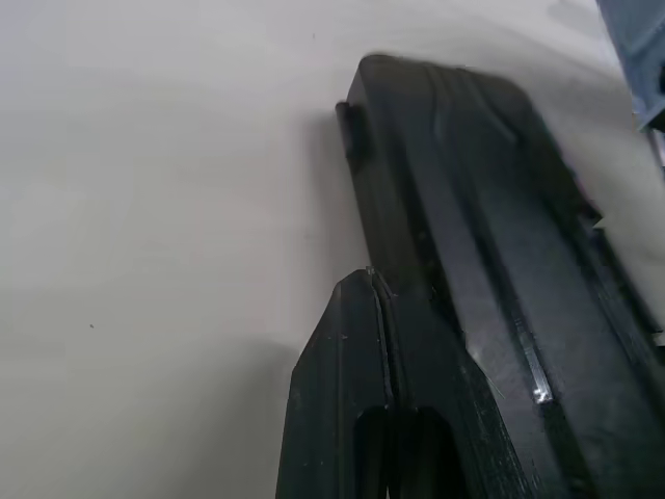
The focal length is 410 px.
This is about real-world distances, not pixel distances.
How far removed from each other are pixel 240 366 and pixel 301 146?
8.5 centimetres

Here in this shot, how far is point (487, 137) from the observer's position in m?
0.14

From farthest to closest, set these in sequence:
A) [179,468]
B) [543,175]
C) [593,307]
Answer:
[543,175] > [593,307] > [179,468]

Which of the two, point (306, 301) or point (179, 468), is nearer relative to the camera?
point (179, 468)

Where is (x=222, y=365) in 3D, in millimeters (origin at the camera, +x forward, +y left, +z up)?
(105, 28, -29)

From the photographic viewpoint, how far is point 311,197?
0.466 ft

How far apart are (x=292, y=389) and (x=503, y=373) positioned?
5.3cm

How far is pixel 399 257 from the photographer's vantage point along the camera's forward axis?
0.11 m

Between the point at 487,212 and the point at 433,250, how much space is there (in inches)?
1.03

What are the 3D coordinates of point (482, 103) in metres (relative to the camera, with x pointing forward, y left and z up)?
(0.157, -0.058, 0.057)

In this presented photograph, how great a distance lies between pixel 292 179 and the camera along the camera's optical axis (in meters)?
0.14

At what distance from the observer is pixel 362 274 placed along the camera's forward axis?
86 millimetres

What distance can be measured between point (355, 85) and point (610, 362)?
0.12 metres

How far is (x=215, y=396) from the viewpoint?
0.329 ft

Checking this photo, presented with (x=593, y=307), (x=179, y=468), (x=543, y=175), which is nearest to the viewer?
(x=179, y=468)

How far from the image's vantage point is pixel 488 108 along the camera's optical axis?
0.16 meters

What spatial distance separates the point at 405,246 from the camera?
0.11 metres

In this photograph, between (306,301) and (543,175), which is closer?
(306,301)

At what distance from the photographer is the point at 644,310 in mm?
120

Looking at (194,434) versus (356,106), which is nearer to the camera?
(194,434)

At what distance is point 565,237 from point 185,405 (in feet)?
0.39

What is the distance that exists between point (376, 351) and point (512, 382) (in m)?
0.05

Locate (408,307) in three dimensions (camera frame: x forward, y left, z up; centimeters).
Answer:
(7.3, -1.4, -1.0)
